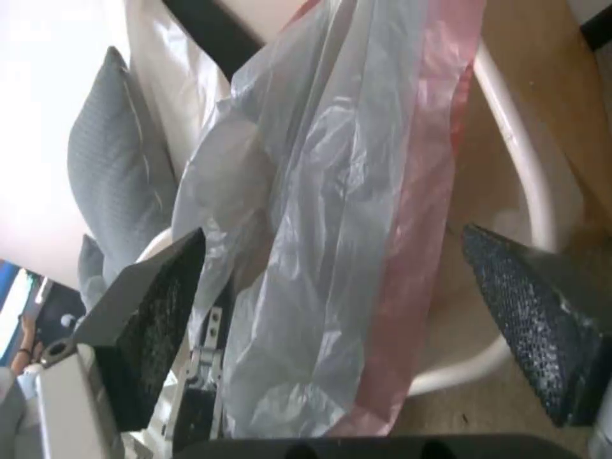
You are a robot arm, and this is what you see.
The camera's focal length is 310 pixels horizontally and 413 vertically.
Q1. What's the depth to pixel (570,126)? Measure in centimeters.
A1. It's about 42.6 centimeters away.

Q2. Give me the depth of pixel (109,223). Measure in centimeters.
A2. Looks like 65.5 centimeters.

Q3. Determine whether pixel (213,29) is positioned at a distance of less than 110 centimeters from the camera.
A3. Yes.

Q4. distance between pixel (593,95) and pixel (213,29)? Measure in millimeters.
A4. About 778 millimeters apart.

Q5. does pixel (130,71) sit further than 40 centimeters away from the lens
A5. Yes.

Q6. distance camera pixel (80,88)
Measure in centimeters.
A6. It's about 103.1 centimeters away.

